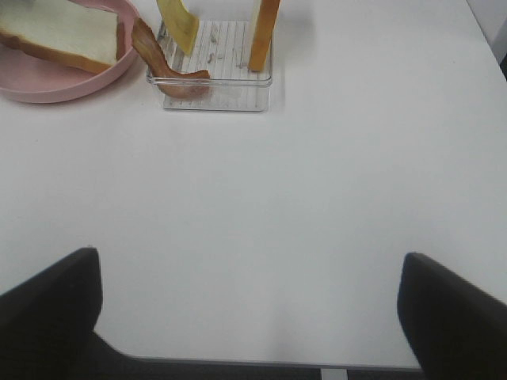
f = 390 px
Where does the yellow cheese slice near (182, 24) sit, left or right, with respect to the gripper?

left

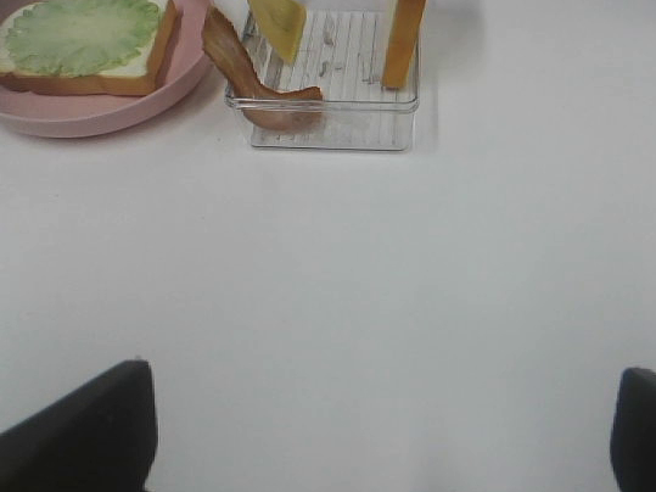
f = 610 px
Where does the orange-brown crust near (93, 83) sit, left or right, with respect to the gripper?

left

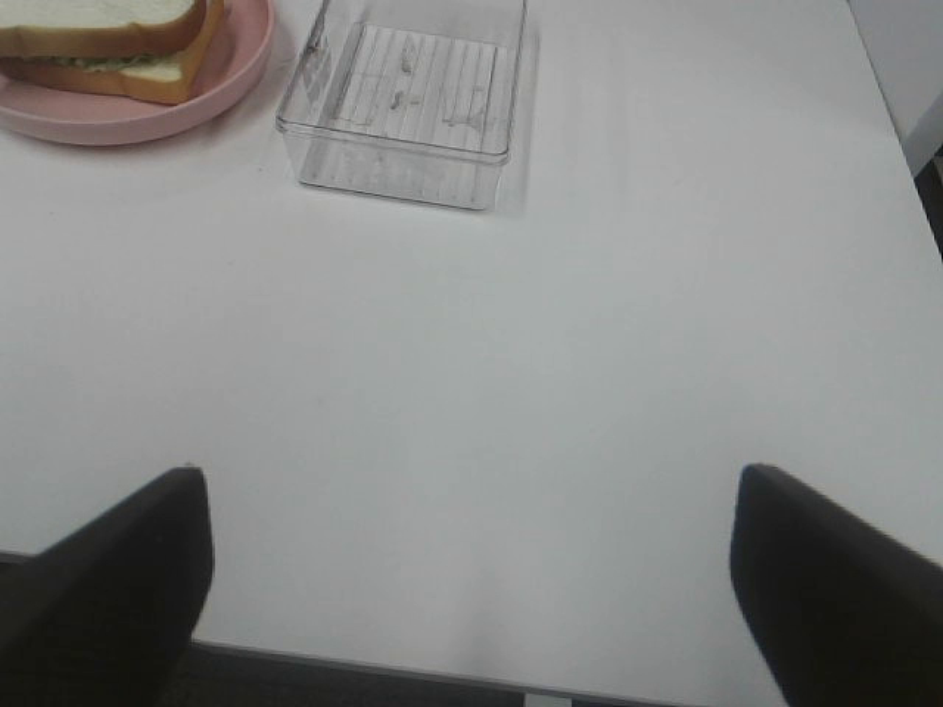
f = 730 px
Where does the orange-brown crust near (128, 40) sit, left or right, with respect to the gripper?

left

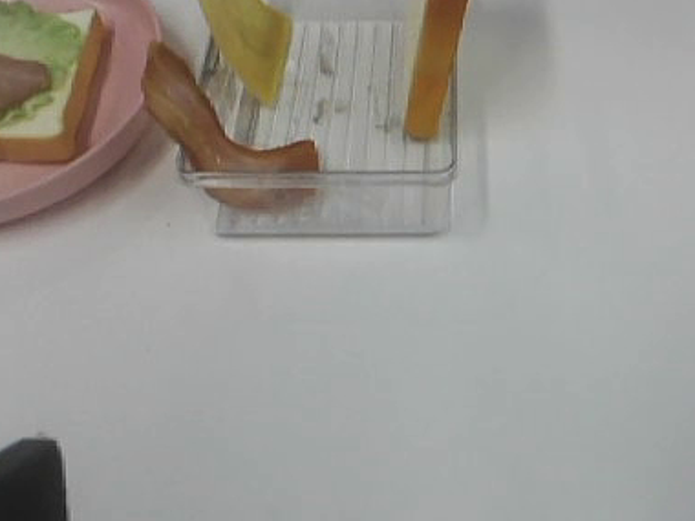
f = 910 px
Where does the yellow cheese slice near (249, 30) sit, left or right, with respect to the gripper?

left

